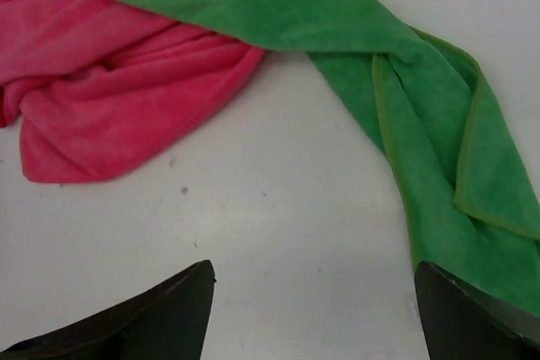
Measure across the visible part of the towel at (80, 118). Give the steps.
Real span ≈ 16.4 cm
Endpoints: (56, 182), (125, 5)
Span in the image = sqrt((125 - 56)^2 + (182 - 5)^2) = 190 px
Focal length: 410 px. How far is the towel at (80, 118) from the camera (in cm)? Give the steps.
Depth = focal length * real span / span in the image = 410 * 16.4 / 190 = 35.4 cm
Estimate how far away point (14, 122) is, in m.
0.377
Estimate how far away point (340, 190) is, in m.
0.308
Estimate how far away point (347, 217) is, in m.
0.307
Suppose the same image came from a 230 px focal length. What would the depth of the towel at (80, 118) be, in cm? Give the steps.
Depth = focal length * real span / span in the image = 230 * 16.4 / 190 = 19.9 cm
